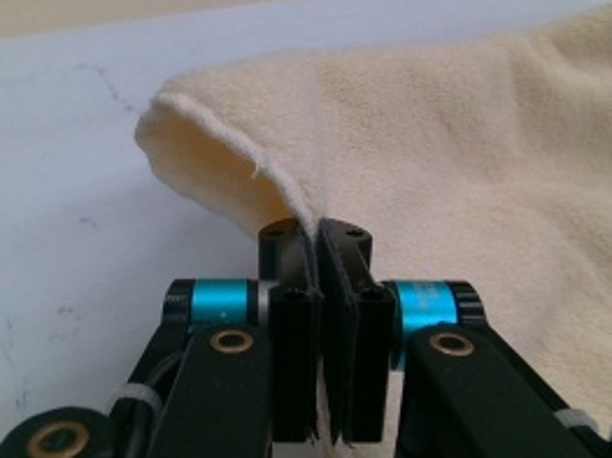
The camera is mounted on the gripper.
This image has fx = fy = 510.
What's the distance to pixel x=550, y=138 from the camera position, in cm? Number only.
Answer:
22.0
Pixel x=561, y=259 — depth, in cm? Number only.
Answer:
19.5
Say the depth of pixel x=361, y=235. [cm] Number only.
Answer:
9.8
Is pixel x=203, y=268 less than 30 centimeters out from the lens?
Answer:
Yes
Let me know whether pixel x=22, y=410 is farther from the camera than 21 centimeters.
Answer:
No
